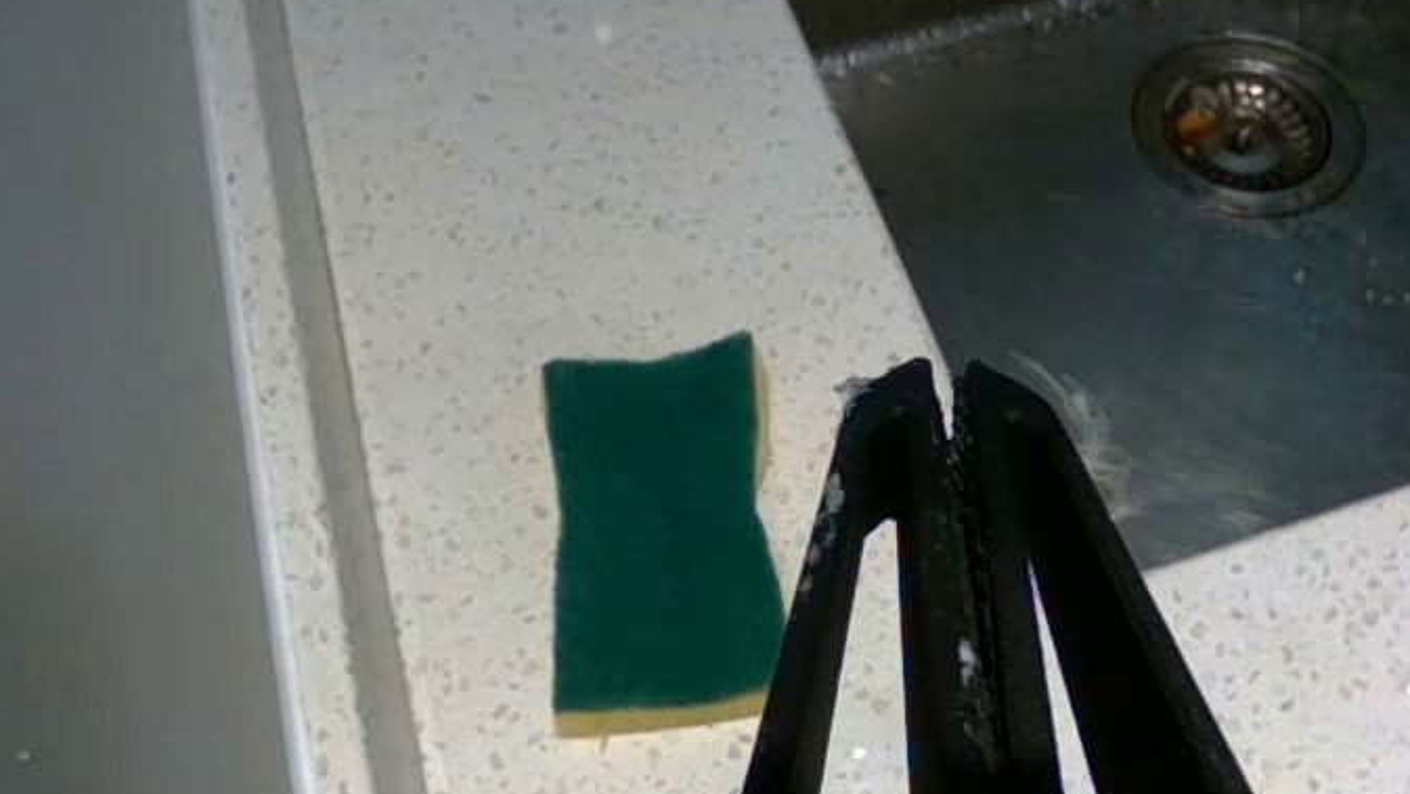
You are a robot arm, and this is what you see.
If the round drain stays put and the green sponge is nudged sideways toward it, is the green sponge nudged right or left?
a: left b: right
Answer:
b
Would a camera move just long enough to touch the round drain be too short to touch the green sponge?
a: yes b: no
Answer:
b
If you pull the round drain toward the centre of the photo, on which side of it are you, left or right?
a: right b: left
Answer:
b
